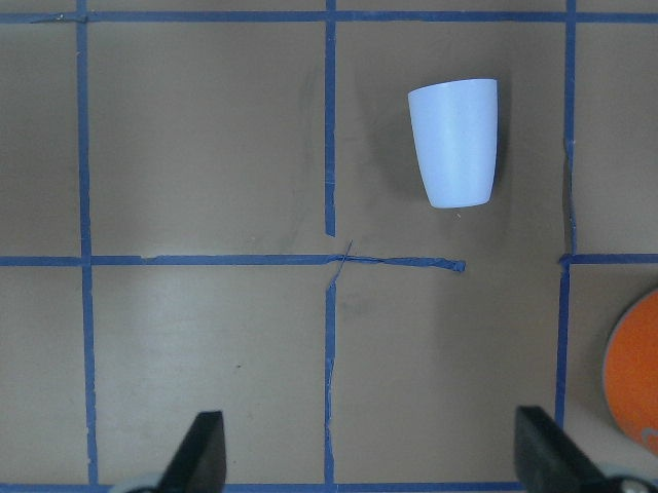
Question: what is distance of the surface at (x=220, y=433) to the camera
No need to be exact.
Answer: It's about 14 cm away.

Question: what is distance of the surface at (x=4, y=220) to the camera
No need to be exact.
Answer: It's about 47 cm away.

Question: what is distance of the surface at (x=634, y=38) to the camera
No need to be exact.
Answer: It's about 47 cm away.

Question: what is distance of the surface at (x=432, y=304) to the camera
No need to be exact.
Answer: It's about 48 cm away.

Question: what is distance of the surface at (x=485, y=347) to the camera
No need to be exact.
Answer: It's about 48 cm away.

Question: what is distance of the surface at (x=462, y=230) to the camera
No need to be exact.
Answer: It's about 48 cm away.

